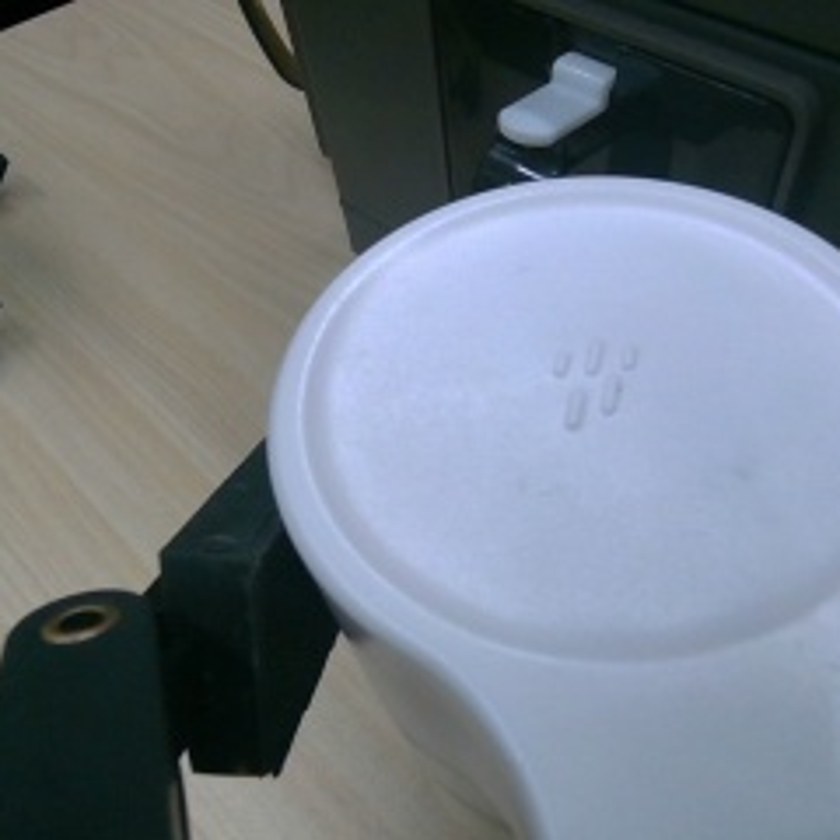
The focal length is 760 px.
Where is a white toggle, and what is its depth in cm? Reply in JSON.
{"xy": [558, 110], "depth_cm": 13.2}
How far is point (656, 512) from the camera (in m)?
0.066
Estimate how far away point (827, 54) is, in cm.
10.9
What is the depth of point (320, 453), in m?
0.071
